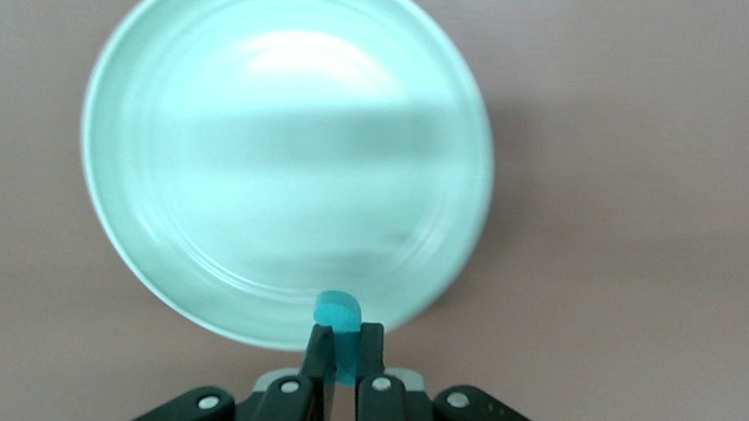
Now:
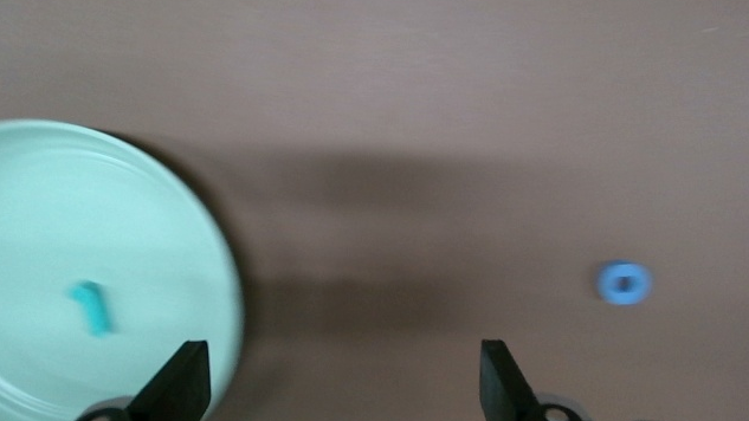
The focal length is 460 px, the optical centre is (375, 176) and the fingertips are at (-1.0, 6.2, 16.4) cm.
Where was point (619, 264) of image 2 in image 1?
out of view
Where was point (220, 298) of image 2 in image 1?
[461, 122]
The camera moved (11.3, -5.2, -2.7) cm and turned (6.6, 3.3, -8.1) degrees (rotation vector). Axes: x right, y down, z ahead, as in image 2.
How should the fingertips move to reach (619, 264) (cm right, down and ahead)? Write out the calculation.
Same point in image 1: out of view, so can't triangulate
Depth ~ 26.2 cm
Right of the camera = (x - centre x) * depth / focal length = (619 - 375) * 26.2 / 460 = 13.9 cm
Down from the camera = (y - centre y) * depth / focal length = (264 - 176) * 26.2 / 460 = 5.0 cm
Offset = (right, down, depth) - fingertips = (13.9, 5.0, 26.2) - (-1.0, 6.2, 16.4) = (14.9, -1.2, 9.8) cm
Would the fingertips close on that exact spot? no
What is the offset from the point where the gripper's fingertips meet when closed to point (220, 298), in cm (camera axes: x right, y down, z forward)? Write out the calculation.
Same point in image 1: (461, 122)
Lens distortion: small
Corrected for the turn = (461, 122) rotated by (-6.6, -3.3, 8.1) degrees = (436, 186)
Parallax in x = 436 - 220 = 216 px
Pixels from centre = 436 - 375 = 61 px
Depth = (focal length * move right - pixels from centre * move ahead) / parallax = (460 * 11.3 - 61 * (-2.7)) / 216 = (5198 - (-164.7)) / 216 = 5362.7 / 216 = 24.8 cm
Right of the camera = (x - centre x) * depth / focal length = (220 - 375) * 24.8 / 460 = -8.4 cm
Down from the camera = (y - centre y) * depth / focal length = (298 - 176) * 24.8 / 460 = 6.6 cm
Offset = (right, down, depth) - fingertips = (-8.4, 6.6, 24.8) - (-1.0, 6.2, 16.4) = (-7.4, 0.4, 8.4) cm
Would the fingertips close on that exact spot? no
